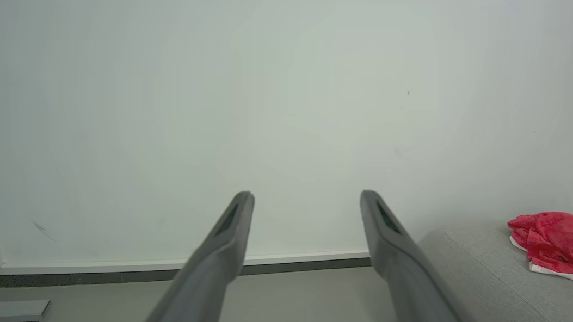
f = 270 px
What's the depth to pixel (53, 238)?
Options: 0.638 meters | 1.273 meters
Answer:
0.638 meters
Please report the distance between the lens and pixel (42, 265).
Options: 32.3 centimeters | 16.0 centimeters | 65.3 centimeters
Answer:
65.3 centimeters
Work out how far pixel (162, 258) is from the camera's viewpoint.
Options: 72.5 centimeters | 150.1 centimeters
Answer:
72.5 centimeters
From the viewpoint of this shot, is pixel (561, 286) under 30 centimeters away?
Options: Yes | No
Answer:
No
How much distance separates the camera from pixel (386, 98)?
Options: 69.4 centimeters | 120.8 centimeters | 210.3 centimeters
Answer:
69.4 centimeters
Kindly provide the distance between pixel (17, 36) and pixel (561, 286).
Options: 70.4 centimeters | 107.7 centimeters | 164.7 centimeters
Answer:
107.7 centimeters
